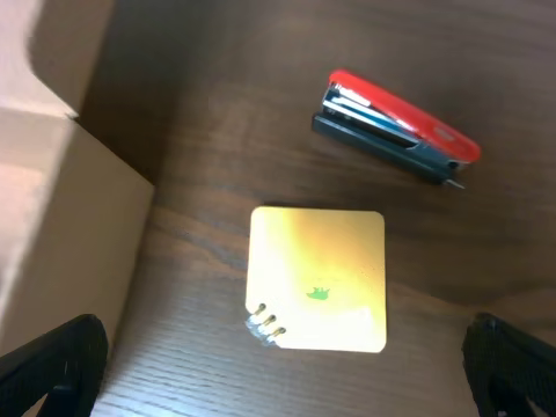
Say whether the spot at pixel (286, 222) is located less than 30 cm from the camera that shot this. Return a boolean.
true
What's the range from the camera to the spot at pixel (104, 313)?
20.9 cm
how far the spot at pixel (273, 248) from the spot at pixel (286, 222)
1.7 cm
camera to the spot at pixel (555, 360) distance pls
6.7 cm
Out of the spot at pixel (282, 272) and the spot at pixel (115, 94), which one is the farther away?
the spot at pixel (115, 94)
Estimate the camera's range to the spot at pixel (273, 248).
22.3 cm
